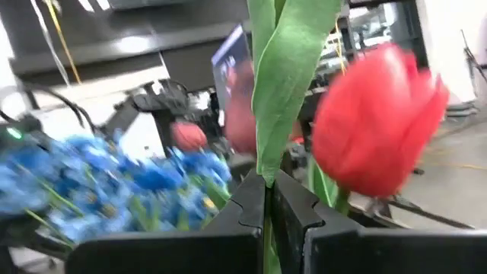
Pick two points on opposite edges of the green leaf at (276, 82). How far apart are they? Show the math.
Physical span ≈ 1.8 cm
Edge pixels: (256, 75), (304, 93)
Apparent span = √((304 − 256)² + (93 − 75)²) = 51 px
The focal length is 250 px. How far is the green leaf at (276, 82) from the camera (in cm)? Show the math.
Depth = focal length × physical span / apparent span = 250 × 1.8 / 51 = 8.8 cm
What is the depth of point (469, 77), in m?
4.08
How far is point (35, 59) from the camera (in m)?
2.77
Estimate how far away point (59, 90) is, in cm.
286.1
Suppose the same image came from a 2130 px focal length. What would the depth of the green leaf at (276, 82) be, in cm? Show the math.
Depth = focal length × physical span / apparent span = 2130 × 1.8 / 51 = 75.2 cm
